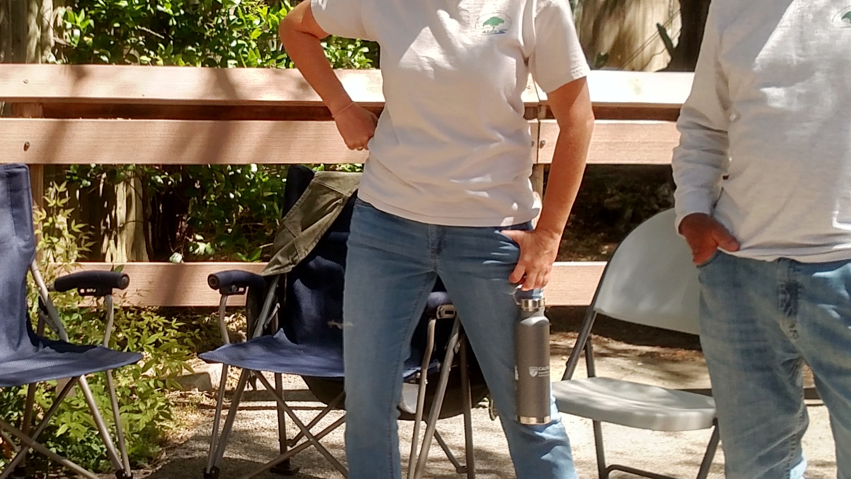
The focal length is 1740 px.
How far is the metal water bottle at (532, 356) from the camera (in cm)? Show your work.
Edges: (529, 289), (535, 425)
Actual span ≈ 30.9 cm
Span in the image = sqrt((535 - 529)^2 + (425 - 289)^2) = 136 px
Distance from the camera = focal length * actual span / span in the image = 1740 * 30.9 / 136 = 395.3 cm
